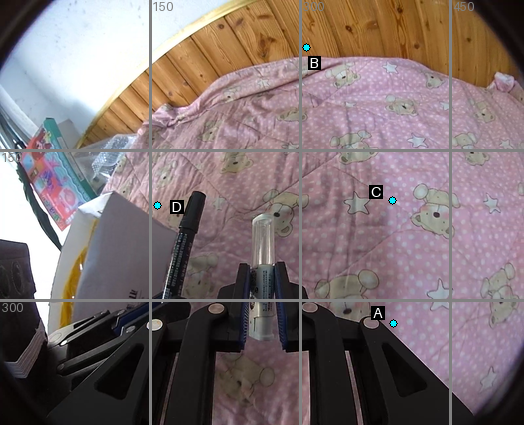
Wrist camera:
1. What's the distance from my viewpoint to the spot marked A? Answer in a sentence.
Measured from the camera, the spot marked A is 4.8 inches away.
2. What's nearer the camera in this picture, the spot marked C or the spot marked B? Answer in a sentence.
When the spot marked C and the spot marked B are compared by distance to the camera, the closer is the spot marked C.
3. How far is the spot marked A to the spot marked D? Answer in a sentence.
distance from the spot marked A to the spot marked D is roughly 15.7 inches
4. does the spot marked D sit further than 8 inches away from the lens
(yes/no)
Yes.
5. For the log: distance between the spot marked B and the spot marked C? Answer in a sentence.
The Euclidean distance from the spot marked B to the spot marked C measures 13.2 inches.
